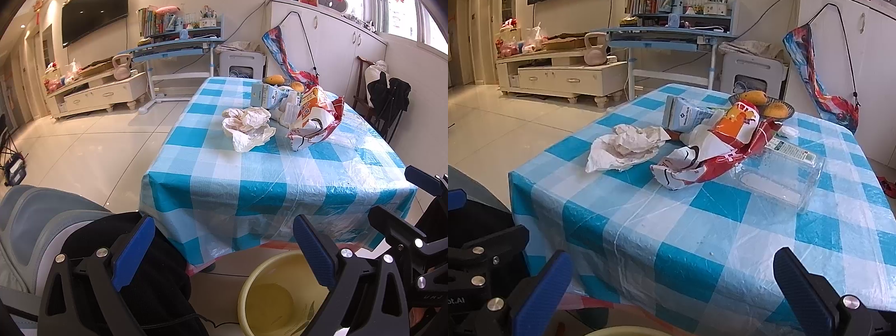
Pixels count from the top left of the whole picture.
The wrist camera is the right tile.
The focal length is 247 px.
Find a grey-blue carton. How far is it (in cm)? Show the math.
Pixel: (682, 115)
Opposite edges: (664, 111), (703, 120)
Span in pixels = sqrt((703 - 664)^2 + (120 - 111)^2) = 40 px
True span: about 5.5 cm
Distance = focal length * true span / span in pixels = 247 * 5.5 / 40 = 34.0 cm
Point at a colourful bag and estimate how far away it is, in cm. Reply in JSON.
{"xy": [816, 83], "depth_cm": 104.7}
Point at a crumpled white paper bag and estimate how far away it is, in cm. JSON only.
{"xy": [624, 147], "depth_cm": 28.2}
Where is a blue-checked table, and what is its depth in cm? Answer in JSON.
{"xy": [713, 235], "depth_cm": 20.9}
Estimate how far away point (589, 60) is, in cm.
148.4
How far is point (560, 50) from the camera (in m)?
1.600
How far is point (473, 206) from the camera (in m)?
0.259
